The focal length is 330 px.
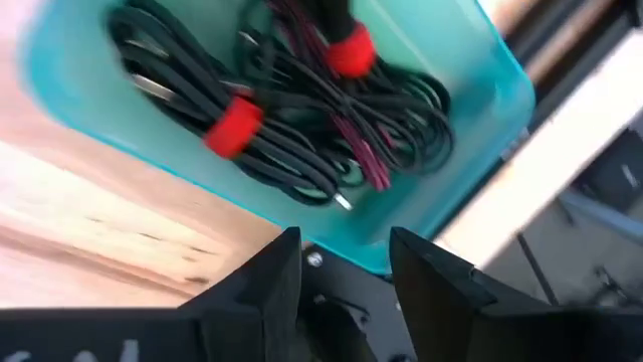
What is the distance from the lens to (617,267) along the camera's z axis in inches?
83.85

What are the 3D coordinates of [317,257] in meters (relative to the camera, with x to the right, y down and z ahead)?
(-0.001, 0.050, 0.218)

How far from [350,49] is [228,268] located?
0.16 metres

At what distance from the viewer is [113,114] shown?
16.3cm

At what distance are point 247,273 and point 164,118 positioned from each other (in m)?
0.13

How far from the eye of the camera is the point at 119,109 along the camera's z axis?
0.534 feet

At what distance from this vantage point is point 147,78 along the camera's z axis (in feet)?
0.41

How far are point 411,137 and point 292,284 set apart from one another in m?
0.11

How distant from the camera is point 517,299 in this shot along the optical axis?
0.06 meters

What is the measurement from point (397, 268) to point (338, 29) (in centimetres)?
9.9

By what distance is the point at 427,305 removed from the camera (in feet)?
0.26

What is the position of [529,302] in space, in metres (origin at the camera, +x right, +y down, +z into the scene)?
(0.040, 0.023, 0.061)

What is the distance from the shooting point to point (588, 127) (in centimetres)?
29.0

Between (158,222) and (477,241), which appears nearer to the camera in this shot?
(158,222)

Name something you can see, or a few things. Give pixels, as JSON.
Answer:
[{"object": "USB-C Cables", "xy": [290, 126]}]

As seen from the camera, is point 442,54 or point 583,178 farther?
point 583,178

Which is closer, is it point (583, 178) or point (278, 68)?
point (278, 68)

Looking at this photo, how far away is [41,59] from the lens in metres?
0.14
